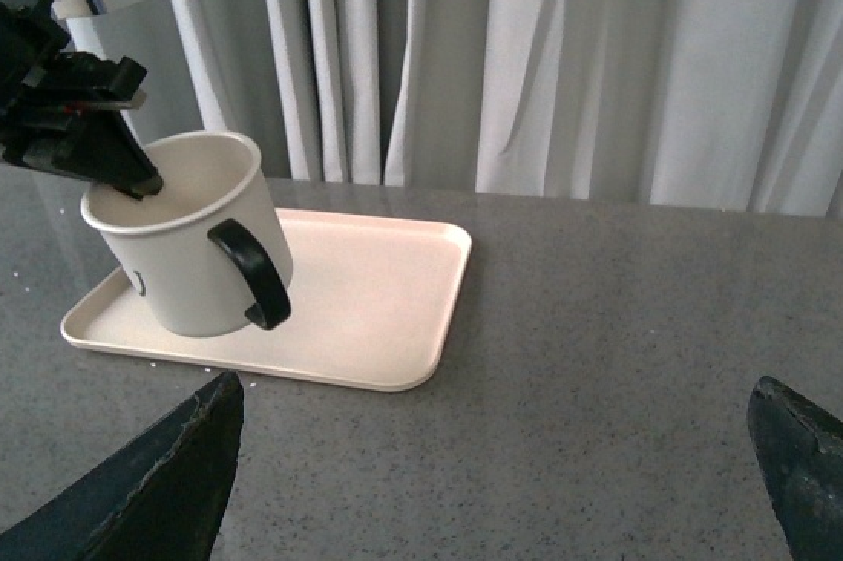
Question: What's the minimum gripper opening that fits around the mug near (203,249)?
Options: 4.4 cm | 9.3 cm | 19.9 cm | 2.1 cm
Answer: 9.3 cm

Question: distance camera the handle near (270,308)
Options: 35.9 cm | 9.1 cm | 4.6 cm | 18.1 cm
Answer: 35.9 cm

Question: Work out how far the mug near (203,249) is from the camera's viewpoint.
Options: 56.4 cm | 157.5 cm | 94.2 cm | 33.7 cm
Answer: 33.7 cm

